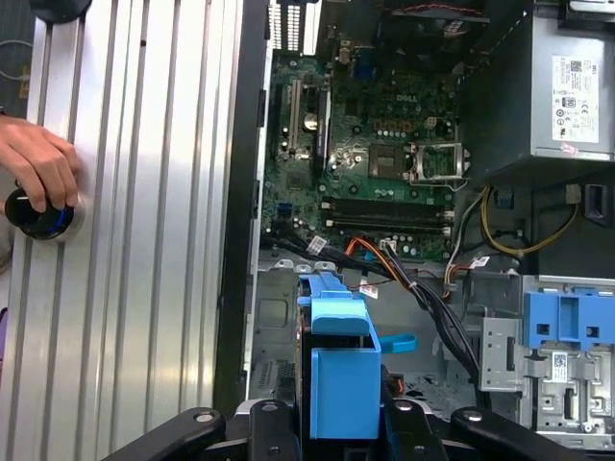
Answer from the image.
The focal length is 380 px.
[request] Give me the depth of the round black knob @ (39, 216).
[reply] 0.422 meters
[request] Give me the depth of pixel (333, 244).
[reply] 0.456 meters
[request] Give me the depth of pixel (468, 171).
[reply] 0.449 meters
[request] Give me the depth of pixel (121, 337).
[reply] 0.463 meters
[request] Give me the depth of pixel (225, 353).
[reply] 0.294 meters
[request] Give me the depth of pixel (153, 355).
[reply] 0.465 meters
